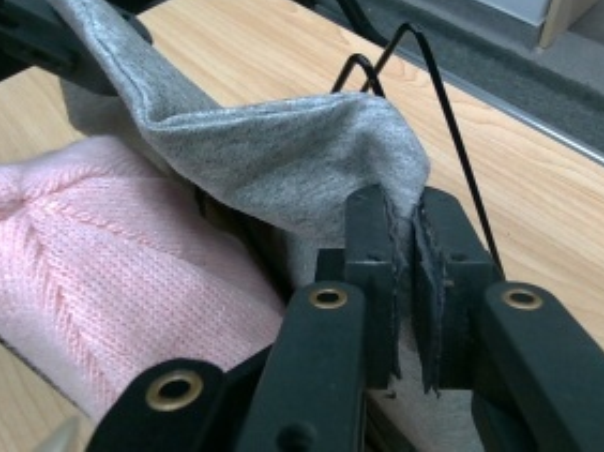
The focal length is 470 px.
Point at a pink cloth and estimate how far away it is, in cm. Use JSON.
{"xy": [80, 255], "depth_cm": 10.0}
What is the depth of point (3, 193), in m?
0.101
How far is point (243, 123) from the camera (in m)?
0.093
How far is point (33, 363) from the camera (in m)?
0.104
